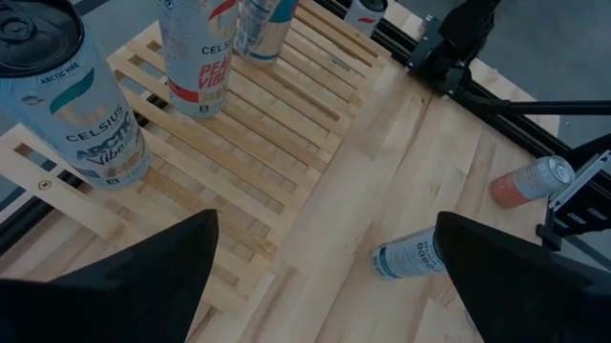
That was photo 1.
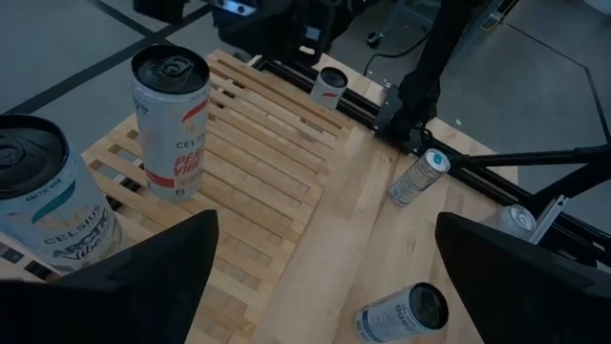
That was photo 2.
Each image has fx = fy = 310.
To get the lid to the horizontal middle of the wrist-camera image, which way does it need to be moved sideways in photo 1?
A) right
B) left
A)
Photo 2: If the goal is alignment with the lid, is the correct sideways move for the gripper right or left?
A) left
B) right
A)
